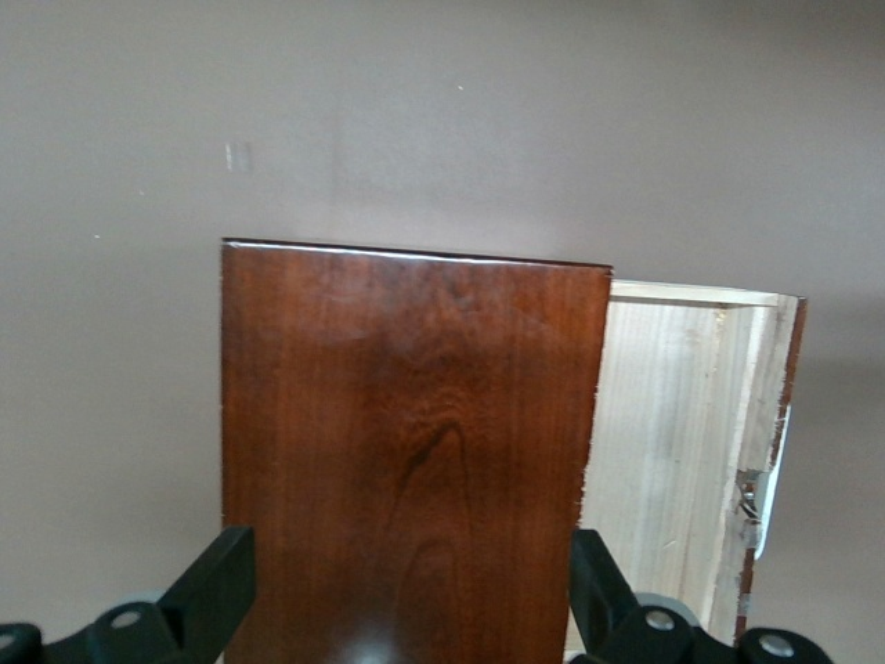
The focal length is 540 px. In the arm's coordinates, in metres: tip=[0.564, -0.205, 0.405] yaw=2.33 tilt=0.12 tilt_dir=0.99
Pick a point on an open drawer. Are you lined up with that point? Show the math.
Open drawer: pixel (676, 444)
Where the gripper would land: (422, 370)
Offset right in the image ≈ 0.223 m
Offset up in the image ≈ -0.102 m
Image right, in the arm's axes = (cos(yaw), sin(yaw)) = (cos(2.33), sin(2.33)) = (-0.688, 0.725)
Image up, in the arm's axes = (-sin(yaw), cos(yaw)) = (-0.725, -0.688)
Move = offset right · image right + offset up · image up = 0.223 · (-0.688, 0.725) + (-0.102) · (-0.725, -0.688) = (-0.079, 0.232) m
Goal = tip + move = (0.564, -0.205) + (-0.079, 0.232) = (0.485, 0.027) m
Length of the move = √((-0.079)² + 0.232²) = 0.245 m
Lined up (within 0.02 m)? 0.245 ≥ 0.02, so no
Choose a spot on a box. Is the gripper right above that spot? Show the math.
Box: pixel (408, 455)
Where the gripper would land: (422, 370)
Offset right in the image ≈ -0.011 m
Offset up in the image ≈ -0.060 m
Image right, in the arm's axes = (cos(yaw), sin(yaw)) = (cos(2.33), sin(2.33)) = (-0.688, 0.725)
Image up, in the arm's axes = (-sin(yaw), cos(yaw)) = (-0.725, -0.688)
Move = offset right · image right + offset up · image up = -0.011 · (-0.688, 0.725) + (-0.060) · (-0.725, -0.688) = (0.051, 0.033) m
Goal = tip + move = (0.564, -0.205) + (0.051, 0.033) = (0.615, -0.172) m
Length of the move = √(0.051² + 0.033²) = 0.061 m
Lined up (within 0.02 m)? 0.061 ≥ 0.02, so no
